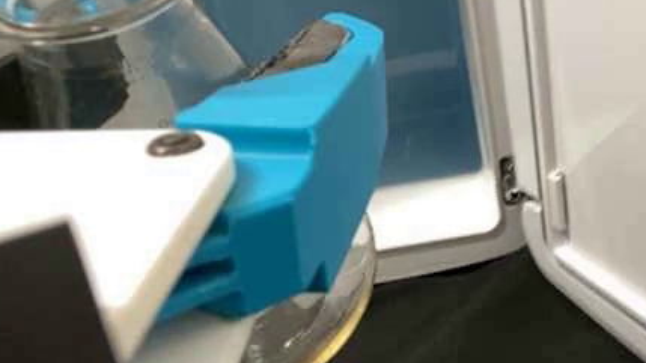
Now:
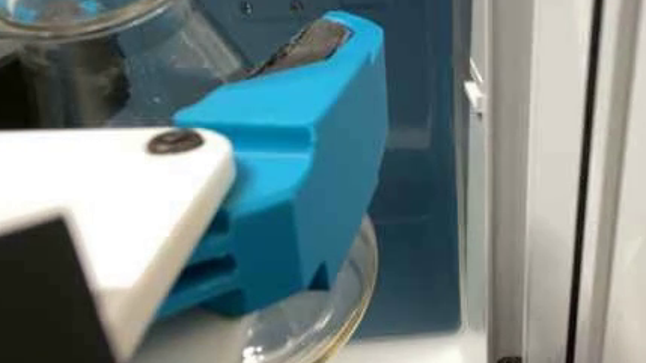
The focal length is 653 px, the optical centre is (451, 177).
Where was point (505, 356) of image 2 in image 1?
[503, 156]
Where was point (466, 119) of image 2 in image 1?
[465, 2]
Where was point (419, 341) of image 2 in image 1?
[454, 180]
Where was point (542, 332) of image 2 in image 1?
[521, 126]
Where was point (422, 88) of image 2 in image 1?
[443, 2]
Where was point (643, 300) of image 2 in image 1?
[566, 76]
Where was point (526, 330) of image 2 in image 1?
[513, 132]
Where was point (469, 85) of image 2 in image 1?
out of view
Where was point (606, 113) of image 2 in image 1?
out of view
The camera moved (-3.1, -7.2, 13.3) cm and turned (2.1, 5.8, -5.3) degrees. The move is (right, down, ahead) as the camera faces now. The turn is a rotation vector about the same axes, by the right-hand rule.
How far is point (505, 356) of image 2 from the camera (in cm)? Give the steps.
Same point in image 1: (503, 156)
Lens distortion: small
Corrected for the turn = (503, 156) rotated by (-2.1, -5.8, 5.3) degrees = (437, 182)
Shift in y = 182 - 356 = -174 px
Pixels from centre = 182 - 177 = 5 px
Depth = (focal length · move down - pixels from centre · move ahead) / shift = (653 · (-7.2) - 5 · 13.3) / (-174) = (-4701.6 - 66.5) / (-174) = -4768.1 / (-174) = 27.4 cm
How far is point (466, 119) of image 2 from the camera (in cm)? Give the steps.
Same point in image 1: (465, 2)
Lens distortion: small
Corrected for the turn = (465, 2) rotated by (-2.1, -5.8, 5.3) degrees = (414, 26)
Shift in y = 26 - 119 = -93 px
Pixels from centre = 26 - 177 = -151 px
Depth = (focal length · move down - pixels from centre · move ahead) / shift = (653 · (-7.2) - (-151) · 13.3) / (-93) = (-4701.6 - (-2008.3)) / (-93) = -2693.3 / (-93) = 29.0 cm
